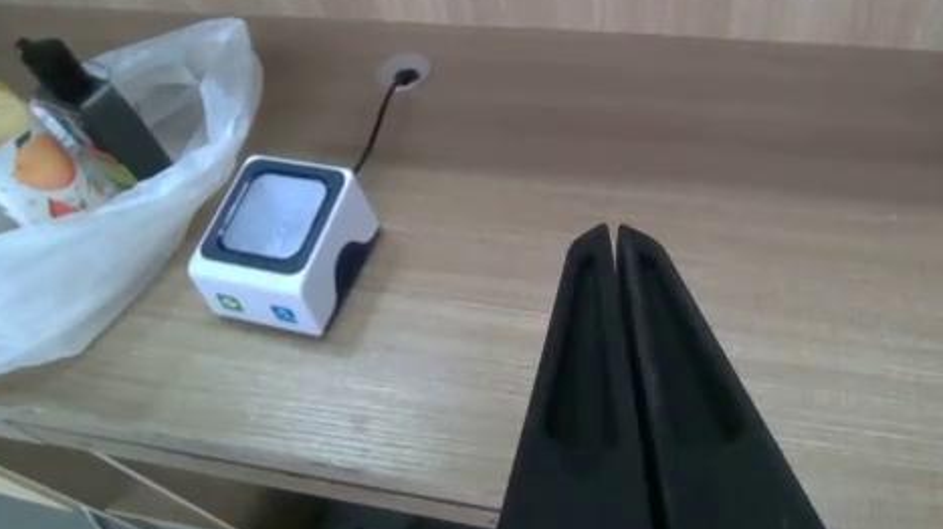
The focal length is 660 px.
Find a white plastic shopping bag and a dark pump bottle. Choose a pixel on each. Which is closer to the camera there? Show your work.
White plastic shopping bag: pixel (17, 297), depth: about 43.7 cm
Dark pump bottle: pixel (83, 101), depth: about 50.6 cm
Depths: 43.7 < 50.6
Closer to the camera: white plastic shopping bag
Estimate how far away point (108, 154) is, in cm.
54.1
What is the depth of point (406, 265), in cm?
49.8
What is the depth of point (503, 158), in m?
0.56
